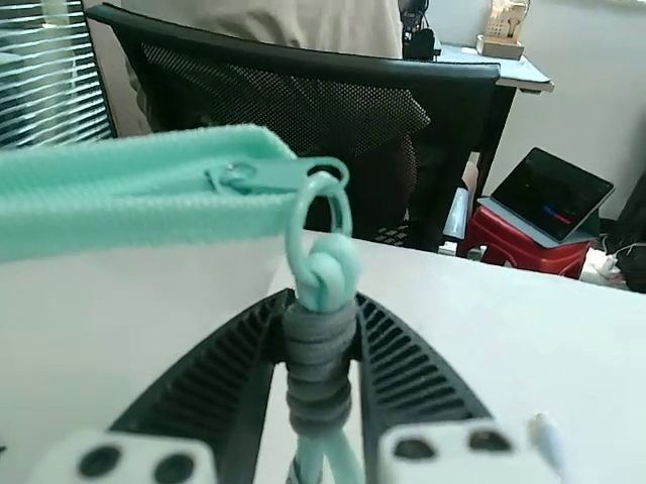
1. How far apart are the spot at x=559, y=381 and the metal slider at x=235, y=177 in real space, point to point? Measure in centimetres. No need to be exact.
34 cm
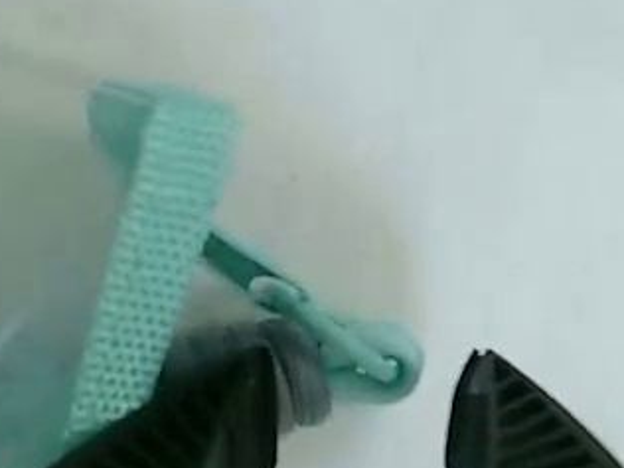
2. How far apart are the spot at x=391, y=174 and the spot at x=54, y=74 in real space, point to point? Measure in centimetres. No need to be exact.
6 cm
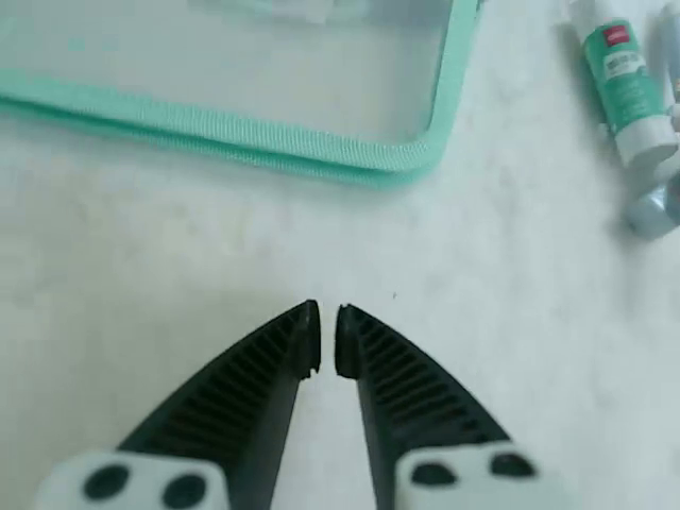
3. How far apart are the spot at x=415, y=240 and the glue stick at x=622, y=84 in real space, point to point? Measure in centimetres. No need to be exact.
11 cm
